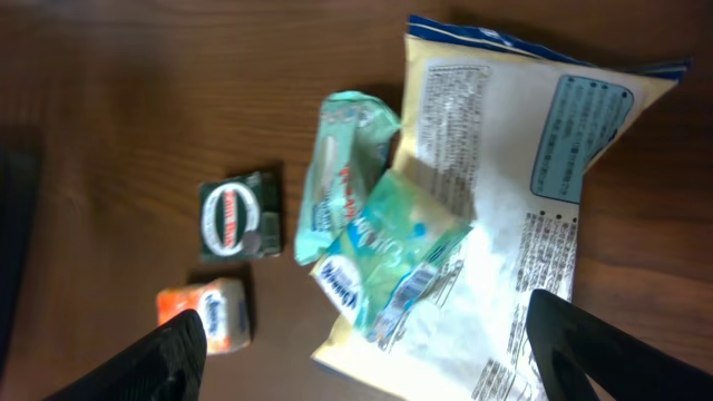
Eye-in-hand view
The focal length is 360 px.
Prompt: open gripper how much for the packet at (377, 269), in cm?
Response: 5.0 centimetres

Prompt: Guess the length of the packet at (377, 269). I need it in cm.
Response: 7.2 centimetres

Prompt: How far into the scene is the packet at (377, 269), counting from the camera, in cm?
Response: 17.1 centimetres

